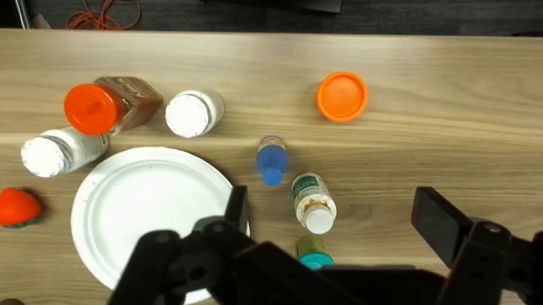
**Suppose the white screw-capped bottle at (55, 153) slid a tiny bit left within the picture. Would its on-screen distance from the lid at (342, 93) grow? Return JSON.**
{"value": "yes"}

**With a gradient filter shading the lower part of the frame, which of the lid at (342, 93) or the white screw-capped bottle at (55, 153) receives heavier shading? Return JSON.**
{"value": "the white screw-capped bottle"}

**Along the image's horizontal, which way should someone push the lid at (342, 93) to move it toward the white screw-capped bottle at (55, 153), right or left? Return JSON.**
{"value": "left"}

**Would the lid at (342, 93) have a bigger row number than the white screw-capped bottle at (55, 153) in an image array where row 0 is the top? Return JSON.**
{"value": "no"}

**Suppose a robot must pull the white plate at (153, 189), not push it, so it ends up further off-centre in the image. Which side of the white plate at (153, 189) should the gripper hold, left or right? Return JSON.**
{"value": "left"}

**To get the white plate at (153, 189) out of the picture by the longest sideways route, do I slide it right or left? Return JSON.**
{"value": "right"}

